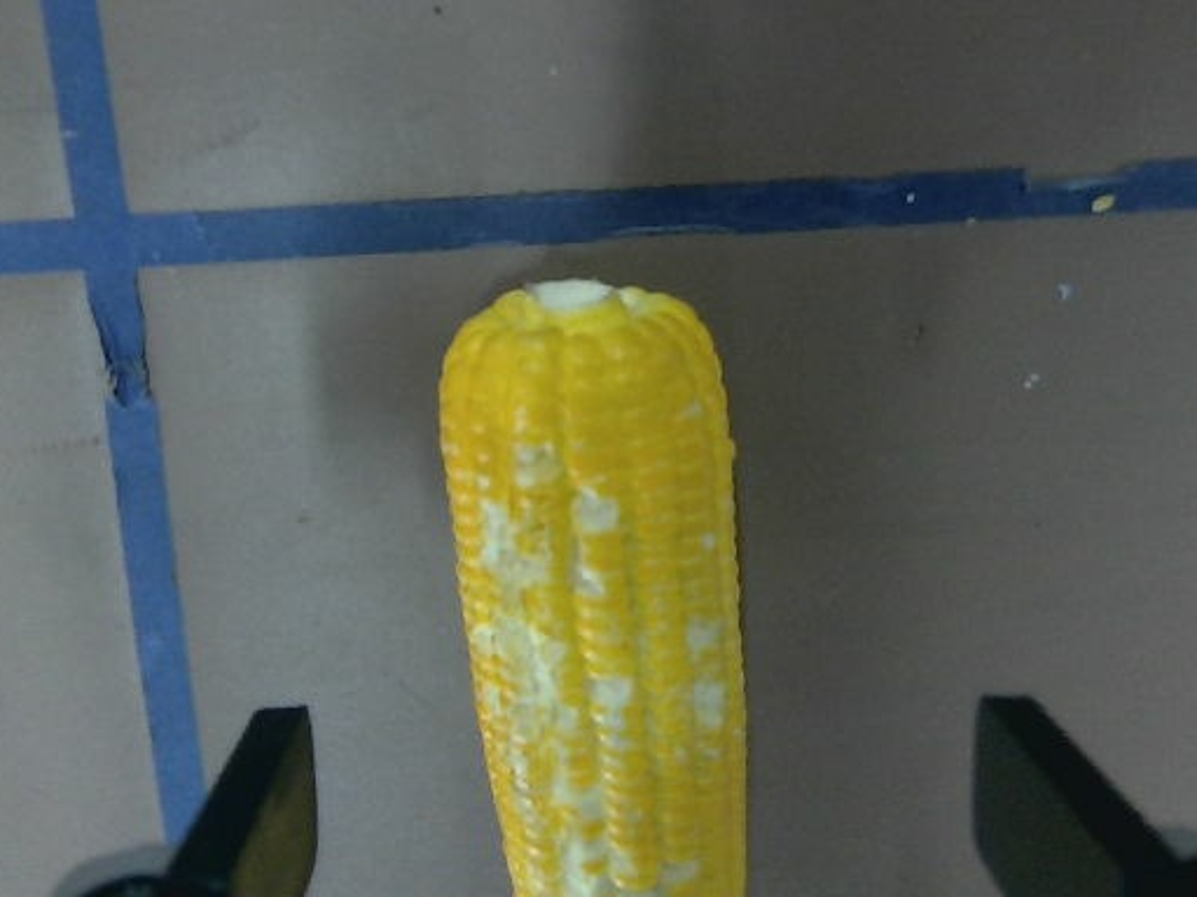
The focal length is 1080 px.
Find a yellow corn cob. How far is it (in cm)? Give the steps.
Position in the image: (583, 405)
Edges: (462, 598), (738, 584)
Size in the image = √((738 − 462)² + (598 − 584)²) = 276 px
Physical size ≈ 4.6 cm
Distance = focal length × physical size / size in the image = 1080 × 4.6 / 276 = 18.0 cm
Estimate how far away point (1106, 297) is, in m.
0.215
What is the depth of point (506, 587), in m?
0.175
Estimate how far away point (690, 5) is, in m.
0.197
